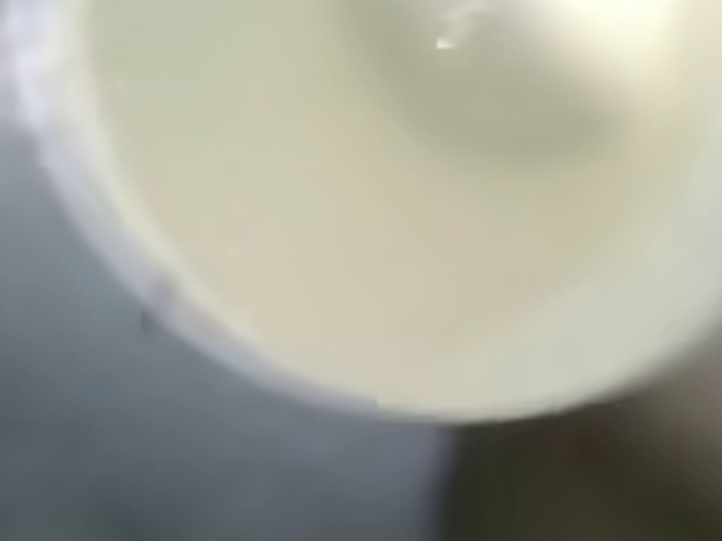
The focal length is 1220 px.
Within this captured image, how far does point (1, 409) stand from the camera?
9.13 inches

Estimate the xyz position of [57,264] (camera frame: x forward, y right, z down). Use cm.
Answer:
(22.2, -5.0, -0.1)

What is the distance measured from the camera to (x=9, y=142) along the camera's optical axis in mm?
218

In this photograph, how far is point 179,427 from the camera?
0.227 meters

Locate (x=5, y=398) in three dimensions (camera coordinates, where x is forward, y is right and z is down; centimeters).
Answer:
(23.1, -6.1, 2.3)

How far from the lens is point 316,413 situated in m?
0.222

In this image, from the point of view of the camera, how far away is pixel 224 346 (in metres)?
0.222

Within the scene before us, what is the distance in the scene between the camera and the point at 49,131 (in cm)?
21.6

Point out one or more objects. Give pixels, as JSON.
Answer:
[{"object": "white cup", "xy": [431, 24]}]

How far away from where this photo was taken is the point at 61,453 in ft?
0.763

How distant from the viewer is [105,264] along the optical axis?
0.221m
